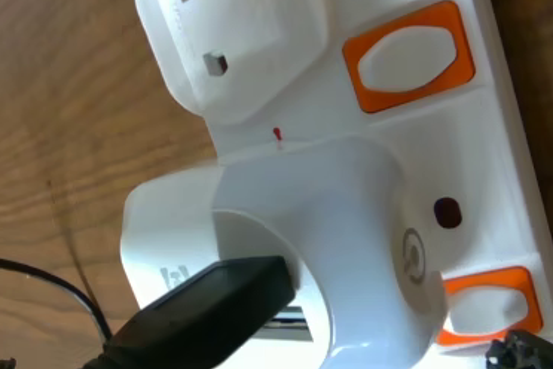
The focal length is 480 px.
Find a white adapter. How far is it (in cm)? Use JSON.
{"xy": [324, 40], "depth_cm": 9.4}
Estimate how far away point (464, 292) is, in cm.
10.0
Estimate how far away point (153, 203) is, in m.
0.102
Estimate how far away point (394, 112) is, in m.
0.095
